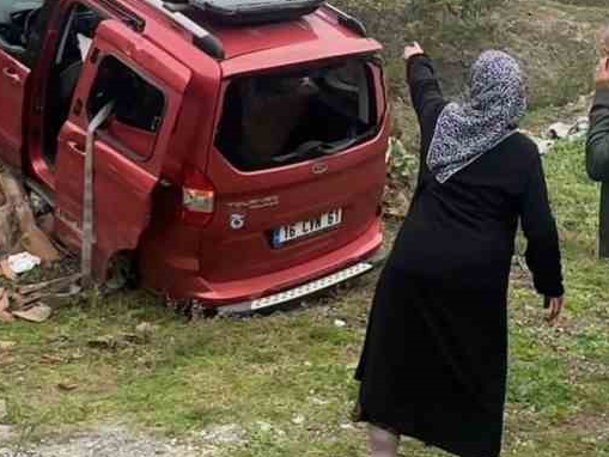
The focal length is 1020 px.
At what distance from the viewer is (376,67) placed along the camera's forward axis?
6.28 metres

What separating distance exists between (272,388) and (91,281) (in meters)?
1.62

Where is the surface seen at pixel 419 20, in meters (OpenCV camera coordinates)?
(1.47, -2.64, 12.70)

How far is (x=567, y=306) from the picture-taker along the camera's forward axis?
21.1 feet

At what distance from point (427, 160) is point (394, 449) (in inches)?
44.5

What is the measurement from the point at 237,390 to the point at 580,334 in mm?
2128

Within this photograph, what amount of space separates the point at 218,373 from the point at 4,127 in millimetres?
2756

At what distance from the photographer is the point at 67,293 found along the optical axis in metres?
6.34

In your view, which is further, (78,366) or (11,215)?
(11,215)

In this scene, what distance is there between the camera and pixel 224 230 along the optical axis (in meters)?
5.76

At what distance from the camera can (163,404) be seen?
4972 millimetres

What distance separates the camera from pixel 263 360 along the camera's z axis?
554 cm

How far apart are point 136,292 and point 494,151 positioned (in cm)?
325

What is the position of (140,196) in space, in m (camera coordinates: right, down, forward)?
(-0.88, -0.18, 5.71)

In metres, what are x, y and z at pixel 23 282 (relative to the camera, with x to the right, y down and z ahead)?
(-1.70, 0.32, 6.54)

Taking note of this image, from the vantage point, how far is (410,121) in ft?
34.3

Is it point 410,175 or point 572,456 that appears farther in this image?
point 410,175

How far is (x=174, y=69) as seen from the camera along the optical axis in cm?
556

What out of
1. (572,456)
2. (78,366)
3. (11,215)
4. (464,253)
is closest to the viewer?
(464,253)

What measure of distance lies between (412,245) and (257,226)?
2289 millimetres

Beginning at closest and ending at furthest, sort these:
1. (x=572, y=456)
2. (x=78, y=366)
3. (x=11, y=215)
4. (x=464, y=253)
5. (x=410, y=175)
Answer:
1. (x=464, y=253)
2. (x=572, y=456)
3. (x=78, y=366)
4. (x=11, y=215)
5. (x=410, y=175)

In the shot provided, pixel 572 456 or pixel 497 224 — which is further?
pixel 572 456

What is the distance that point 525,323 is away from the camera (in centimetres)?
614
